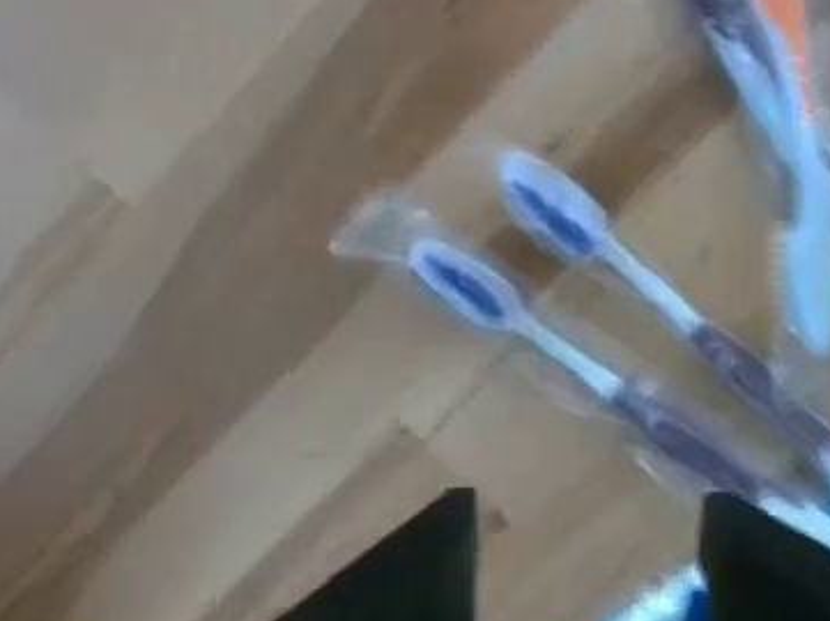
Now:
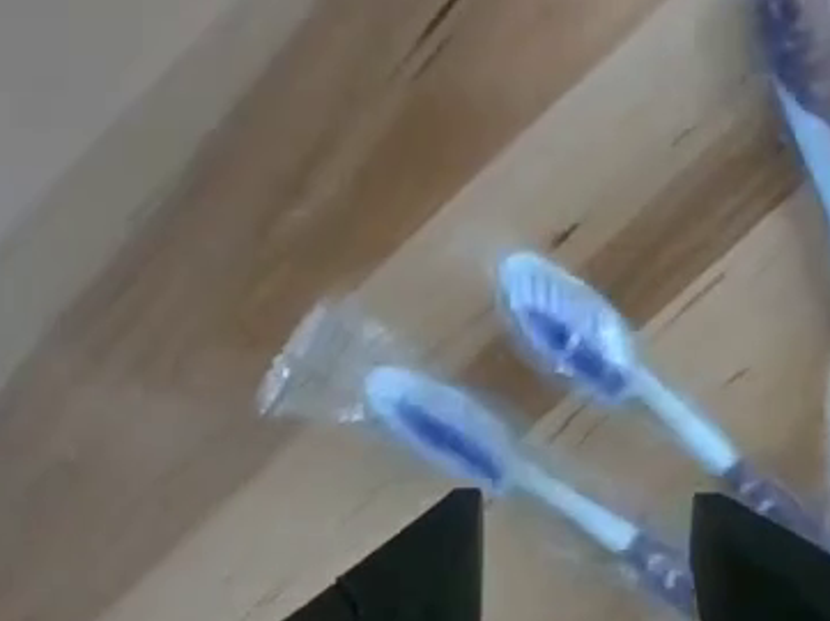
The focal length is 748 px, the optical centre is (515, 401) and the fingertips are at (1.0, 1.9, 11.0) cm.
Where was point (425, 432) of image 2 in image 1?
[442, 276]
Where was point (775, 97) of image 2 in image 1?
[709, 37]
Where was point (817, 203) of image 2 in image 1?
[746, 112]
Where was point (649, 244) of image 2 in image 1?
[620, 148]
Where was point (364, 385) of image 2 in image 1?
[410, 252]
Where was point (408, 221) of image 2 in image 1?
[440, 133]
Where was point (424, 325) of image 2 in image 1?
[455, 211]
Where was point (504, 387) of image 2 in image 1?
[516, 260]
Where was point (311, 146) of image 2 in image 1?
[375, 82]
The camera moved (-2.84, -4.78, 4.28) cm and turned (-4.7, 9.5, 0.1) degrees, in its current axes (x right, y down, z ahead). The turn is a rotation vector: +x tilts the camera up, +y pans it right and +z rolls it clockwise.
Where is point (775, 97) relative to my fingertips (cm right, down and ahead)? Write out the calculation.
Match in image 1: (709, 37)
Lens distortion: small
With the camera's turn undone = (709, 37) rotated by (4.7, -9.5, -0.1) degrees = (586, -30)
Shift in x = 586 − 775 = -189 px
Pixels from centre = 586 − 515 = 71 px
Depth = (focal length × move right − pixels from centre × move ahead) / shift = (748 × (-2.84) − 71 × 4.28) / (-189) = (-2124.32 − 303.88) / (-189) = -2428.2 / (-189) = 12.8 cm
Right of the camera = (x − centre x) × depth / focal length = (775 − 515) × 12.8 / 748 = 4.4 cm
Down from the camera = (y − centre y) × depth / focal length = (97 − 401) × 12.8 / 748 = -5.2 cm
From the fingertips = (right, down, depth) − fingertips = (4.4, -5.2, 12.8) − (1.0, 1.9, 11.0) = (3.4, -7.1, 1.8) cm
If I closed now, would that point be between the fingertips? no
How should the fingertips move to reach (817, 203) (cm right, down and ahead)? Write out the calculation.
Match in image 1: (746, 112)
Lens distortion: small
With the camera's turn undone = (746, 112) rotated by (4.7, -9.5, -0.1) degrees = (621, 51)
Shift in x = 621 − 817 = -196 px
Pixels from centre = 621 − 515 = 106 px
Depth = (focal length × move right − pixels from centre × move ahead) / shift = (748 × (-2.84) − 106 × 4.28) / (-196) = (-2124.32 − 453.68) / (-196) = -2578 / (-196) = 13.2 cm
Right of the camera = (x − centre x) × depth / focal length = (817 − 515) × 13.2 / 748 = 5.3 cm
Down from the camera = (y − centre y) × depth / focal length = (203 − 401) × 13.2 / 748 = -3.5 cm
From the fingertips = (right, down, depth) − fingertips = (5.3, -3.5, 13.2) − (1.0, 1.9, 11.0) = (4.3, -5.4, 2.2) cm
If I closed now, would that point be between the fingertips? no
